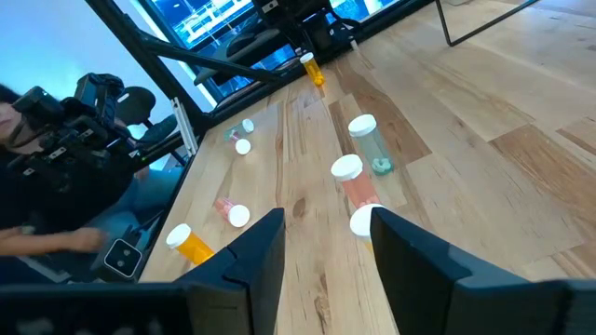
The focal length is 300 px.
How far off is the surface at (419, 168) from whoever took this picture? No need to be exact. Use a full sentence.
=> The distance between the lens and the surface at (419, 168) is 29cm.
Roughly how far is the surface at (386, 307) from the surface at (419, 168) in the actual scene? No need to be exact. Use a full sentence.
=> The Euclidean distance from the surface at (386, 307) to the surface at (419, 168) measures 14cm.
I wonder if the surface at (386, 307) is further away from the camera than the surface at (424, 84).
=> nope
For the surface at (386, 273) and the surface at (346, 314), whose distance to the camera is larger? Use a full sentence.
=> Between the surface at (346, 314) and the surface at (386, 273), the one that lies farther from the camera is the surface at (346, 314).
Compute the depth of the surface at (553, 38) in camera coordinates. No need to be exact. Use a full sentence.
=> Measured from the camera, the surface at (553, 38) is 33cm away.
